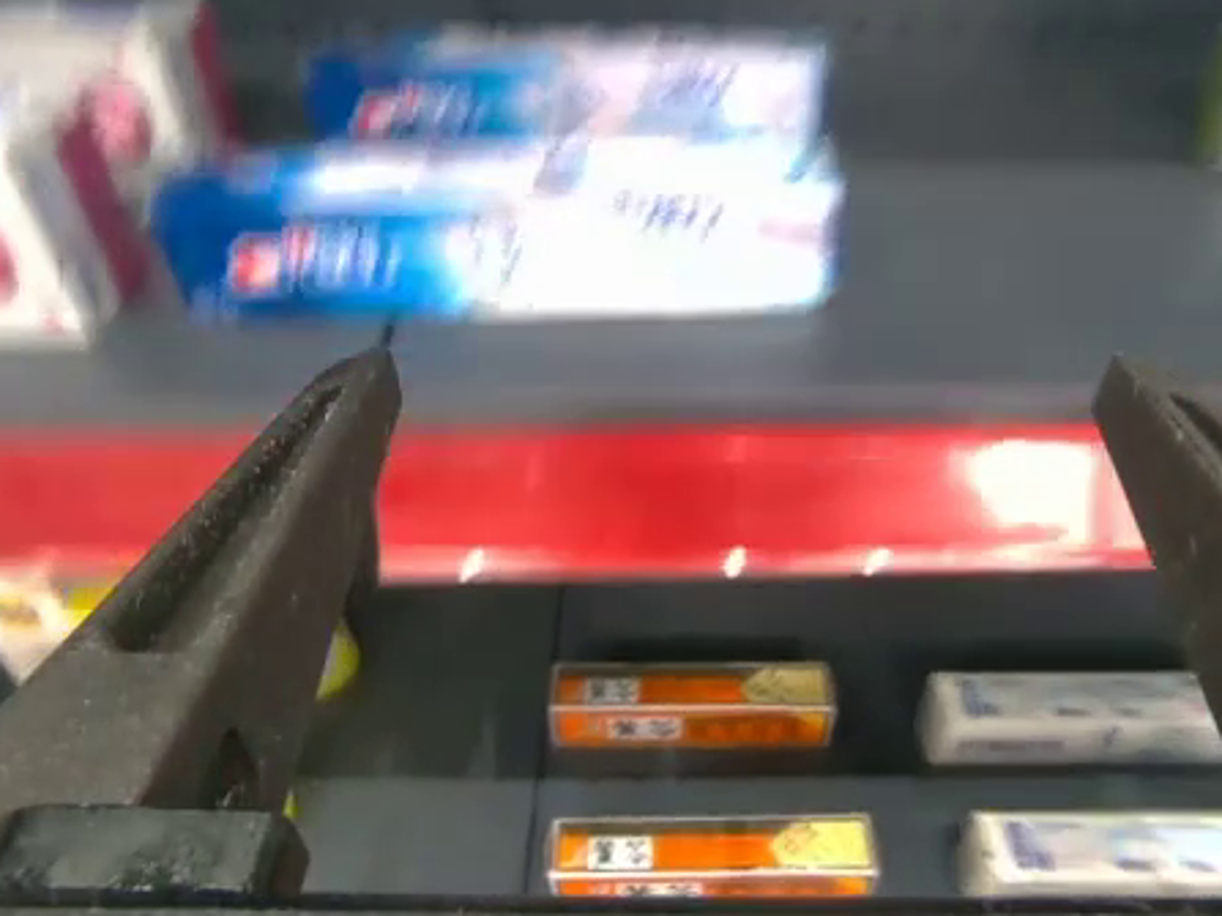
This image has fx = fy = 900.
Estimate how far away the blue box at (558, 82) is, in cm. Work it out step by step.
True size ≈ 18.5 cm
Edges: (307, 81), (821, 85)
Size in the image = √((821 - 307)² + (85 - 81)²) = 514 px
Distance from the camera = focal length · true size / size in the image = 900 · 18.5 / 514 = 32.4 cm
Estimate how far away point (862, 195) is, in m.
0.32
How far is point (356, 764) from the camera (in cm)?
54.8
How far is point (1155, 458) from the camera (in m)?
0.11
